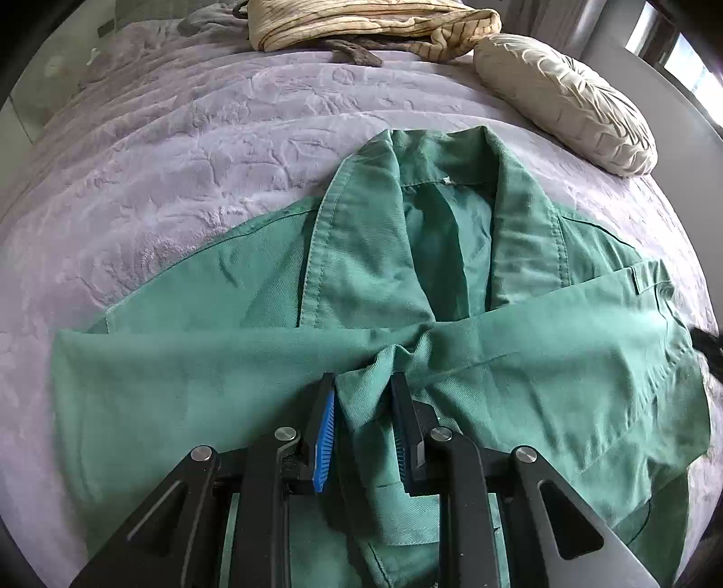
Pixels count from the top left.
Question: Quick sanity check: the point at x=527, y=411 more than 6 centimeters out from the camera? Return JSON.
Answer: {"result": true}

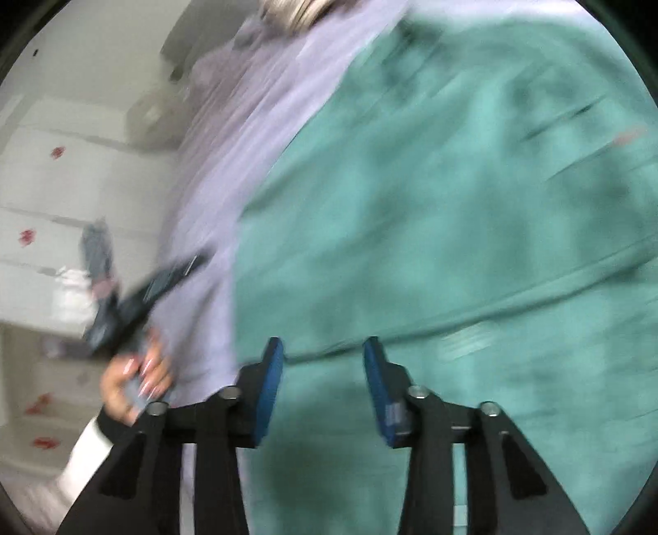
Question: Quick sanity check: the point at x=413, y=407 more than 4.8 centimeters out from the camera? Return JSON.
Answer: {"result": true}

